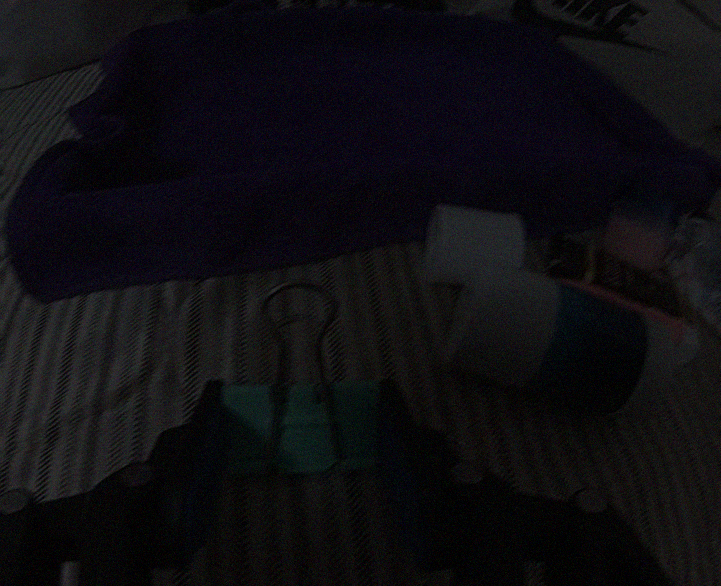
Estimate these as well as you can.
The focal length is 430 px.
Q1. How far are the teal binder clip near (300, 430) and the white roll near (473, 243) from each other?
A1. 8.1 centimetres.

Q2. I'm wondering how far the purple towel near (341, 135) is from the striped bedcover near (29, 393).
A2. 18.0 centimetres.

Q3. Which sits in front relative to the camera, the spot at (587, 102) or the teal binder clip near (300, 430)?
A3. The teal binder clip near (300, 430).

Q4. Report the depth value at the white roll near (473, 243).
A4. 14.0 centimetres.

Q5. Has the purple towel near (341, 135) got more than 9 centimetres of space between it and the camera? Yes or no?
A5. Yes.

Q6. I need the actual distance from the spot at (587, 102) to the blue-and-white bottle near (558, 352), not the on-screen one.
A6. 24.3 centimetres.

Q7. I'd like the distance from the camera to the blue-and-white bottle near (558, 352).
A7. 11.2 centimetres.

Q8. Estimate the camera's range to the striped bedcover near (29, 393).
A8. 11.1 centimetres.

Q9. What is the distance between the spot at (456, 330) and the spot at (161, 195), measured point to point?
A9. 9.9 centimetres.

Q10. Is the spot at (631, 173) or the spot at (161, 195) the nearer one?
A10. The spot at (161, 195).

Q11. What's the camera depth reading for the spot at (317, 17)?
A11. 25.9 centimetres.

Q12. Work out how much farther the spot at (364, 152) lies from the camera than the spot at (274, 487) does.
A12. 9.1 centimetres.

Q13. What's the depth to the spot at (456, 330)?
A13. 12.4 centimetres.

